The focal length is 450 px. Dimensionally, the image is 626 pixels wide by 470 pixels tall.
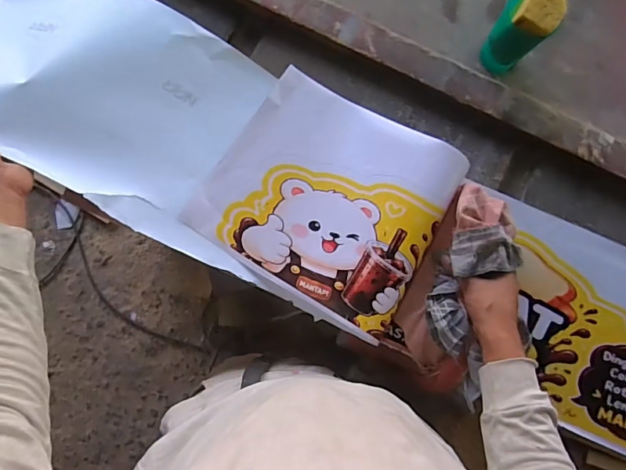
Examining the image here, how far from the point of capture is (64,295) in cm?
153.6

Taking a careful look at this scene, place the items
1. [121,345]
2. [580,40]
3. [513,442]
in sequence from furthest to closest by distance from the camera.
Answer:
[121,345]
[580,40]
[513,442]

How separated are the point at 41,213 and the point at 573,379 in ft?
5.250

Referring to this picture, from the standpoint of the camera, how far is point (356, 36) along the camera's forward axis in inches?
27.20

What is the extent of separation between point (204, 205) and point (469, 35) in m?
0.502

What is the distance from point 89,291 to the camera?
1.519 metres

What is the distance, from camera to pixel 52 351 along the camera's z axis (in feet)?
4.868

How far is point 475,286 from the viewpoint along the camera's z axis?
563 mm

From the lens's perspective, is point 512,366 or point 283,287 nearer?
point 512,366

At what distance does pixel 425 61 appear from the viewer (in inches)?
27.73

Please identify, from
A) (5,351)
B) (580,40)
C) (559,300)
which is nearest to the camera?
(5,351)

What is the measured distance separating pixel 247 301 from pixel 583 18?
44.95 inches

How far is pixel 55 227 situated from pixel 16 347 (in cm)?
133.5

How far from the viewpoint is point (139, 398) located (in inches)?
58.06

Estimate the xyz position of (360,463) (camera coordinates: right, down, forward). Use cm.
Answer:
(3.4, 16.3, 31.6)

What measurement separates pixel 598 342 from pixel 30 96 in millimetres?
823

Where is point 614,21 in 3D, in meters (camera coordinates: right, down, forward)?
(0.482, -0.340, 0.728)

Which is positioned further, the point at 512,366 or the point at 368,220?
the point at 368,220

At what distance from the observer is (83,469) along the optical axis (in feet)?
4.605

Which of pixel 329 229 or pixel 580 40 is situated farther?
pixel 580 40

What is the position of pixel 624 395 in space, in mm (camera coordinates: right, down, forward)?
(447, 230, 642)

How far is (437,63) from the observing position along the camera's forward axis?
27.66 inches

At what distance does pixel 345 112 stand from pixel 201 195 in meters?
0.231
